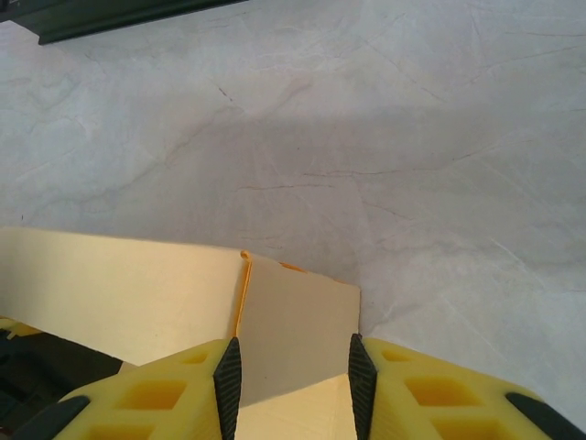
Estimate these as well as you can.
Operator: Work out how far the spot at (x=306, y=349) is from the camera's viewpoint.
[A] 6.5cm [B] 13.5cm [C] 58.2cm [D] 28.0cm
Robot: B
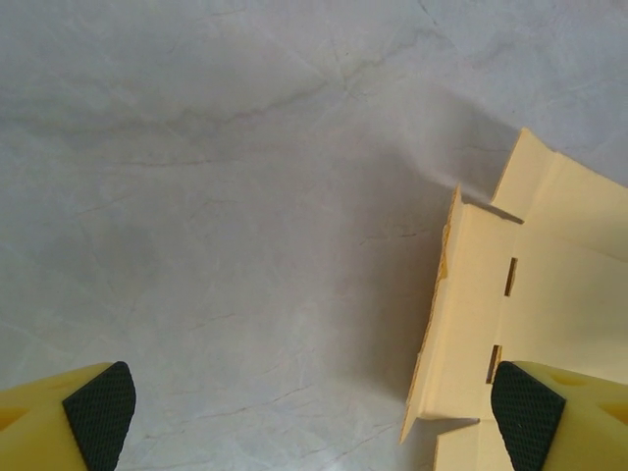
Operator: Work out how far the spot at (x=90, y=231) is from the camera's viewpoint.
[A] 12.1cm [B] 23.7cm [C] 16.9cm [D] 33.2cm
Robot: A
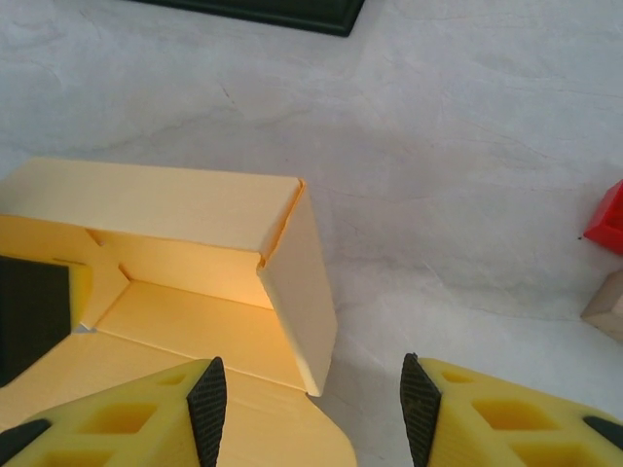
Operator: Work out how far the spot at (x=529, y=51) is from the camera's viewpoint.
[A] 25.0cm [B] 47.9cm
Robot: A
